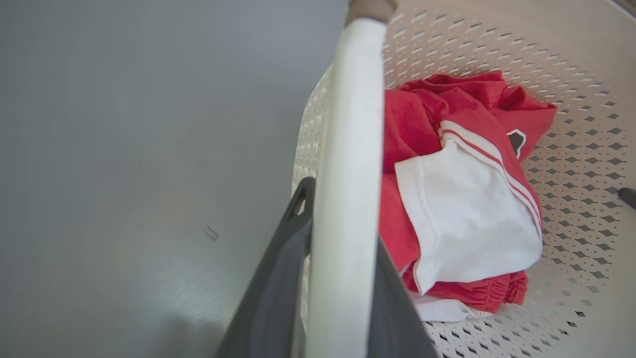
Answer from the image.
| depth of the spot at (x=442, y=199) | 5.3 inches |
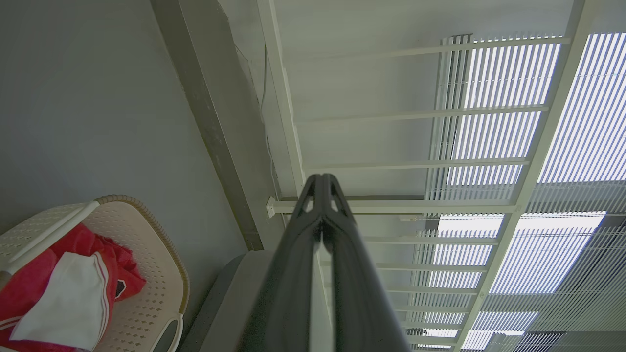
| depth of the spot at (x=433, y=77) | 34.2 inches |
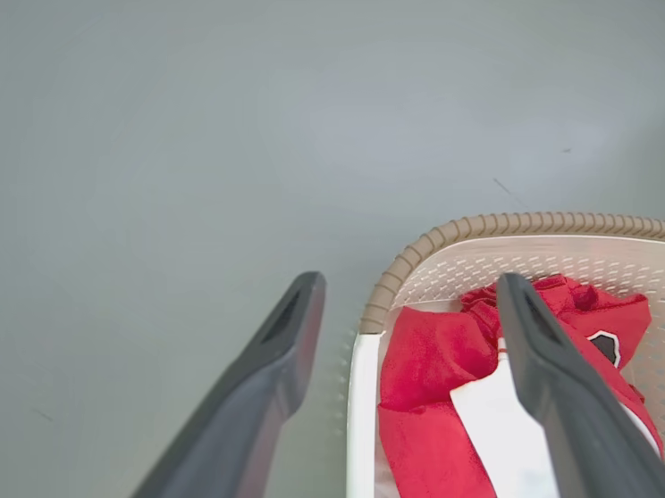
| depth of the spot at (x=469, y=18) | 15.4 inches |
